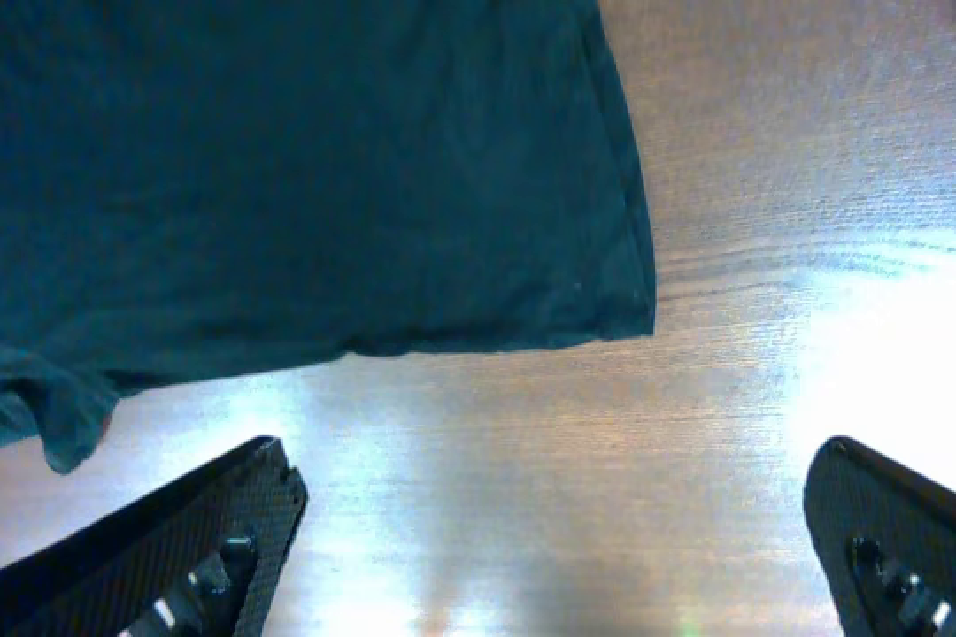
Measured along the approach axis, the fingertips are short of the dark garment at 310,179 by 234 mm.
The sideways correction needed to align the end effector with the dark garment at 310,179 is 129 mm to the left.
Per the wrist feed, pointing the jaws at the dark garment at 310,179 needs a move up.
